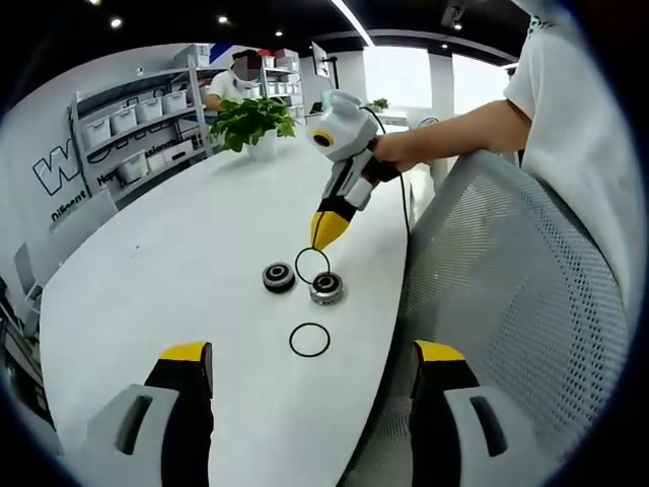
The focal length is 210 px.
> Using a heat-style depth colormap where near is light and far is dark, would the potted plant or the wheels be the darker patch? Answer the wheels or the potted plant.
The potted plant
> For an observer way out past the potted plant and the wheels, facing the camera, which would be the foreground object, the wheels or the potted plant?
The potted plant
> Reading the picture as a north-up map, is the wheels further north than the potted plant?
No
